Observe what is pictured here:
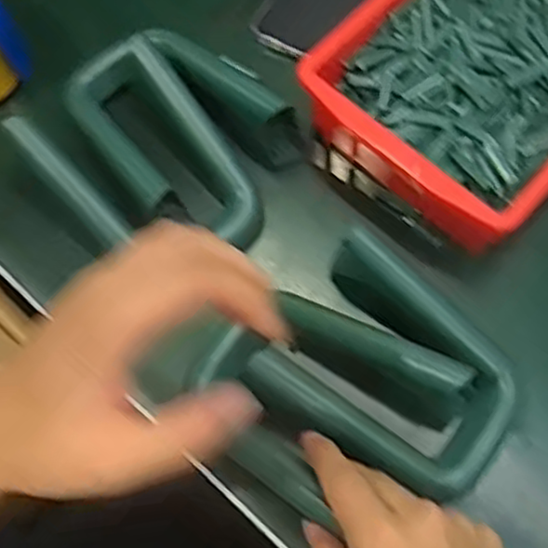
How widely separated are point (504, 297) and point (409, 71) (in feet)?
0.717

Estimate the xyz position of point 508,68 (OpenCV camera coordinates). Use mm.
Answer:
(170, -149, 503)

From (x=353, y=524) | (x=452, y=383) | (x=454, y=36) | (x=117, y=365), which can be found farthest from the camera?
(x=454, y=36)

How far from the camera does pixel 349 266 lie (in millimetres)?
498

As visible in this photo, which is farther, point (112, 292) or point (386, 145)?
point (386, 145)

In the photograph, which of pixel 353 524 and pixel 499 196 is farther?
pixel 499 196

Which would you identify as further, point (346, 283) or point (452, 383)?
point (346, 283)

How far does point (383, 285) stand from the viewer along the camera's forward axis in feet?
1.614

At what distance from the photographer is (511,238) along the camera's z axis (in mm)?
602

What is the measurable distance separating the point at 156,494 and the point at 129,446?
1.356 ft

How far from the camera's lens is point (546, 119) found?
1.599 ft

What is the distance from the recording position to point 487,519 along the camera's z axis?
43.3 cm

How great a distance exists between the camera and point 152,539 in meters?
0.674

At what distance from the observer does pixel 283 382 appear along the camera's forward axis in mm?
443

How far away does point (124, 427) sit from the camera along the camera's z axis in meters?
0.296

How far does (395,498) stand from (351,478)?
25 mm

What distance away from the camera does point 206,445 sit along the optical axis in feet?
1.003

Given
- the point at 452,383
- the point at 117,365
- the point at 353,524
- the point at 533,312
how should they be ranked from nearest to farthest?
the point at 117,365 < the point at 353,524 < the point at 452,383 < the point at 533,312

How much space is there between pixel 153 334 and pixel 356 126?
0.759 feet

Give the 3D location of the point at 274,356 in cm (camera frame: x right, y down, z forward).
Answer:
(0.1, 5.2, 45.1)

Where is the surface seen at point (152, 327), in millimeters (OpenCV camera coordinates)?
(-49, 21, 295)

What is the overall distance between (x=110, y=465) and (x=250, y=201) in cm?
24.6

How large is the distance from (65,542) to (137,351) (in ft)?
1.428
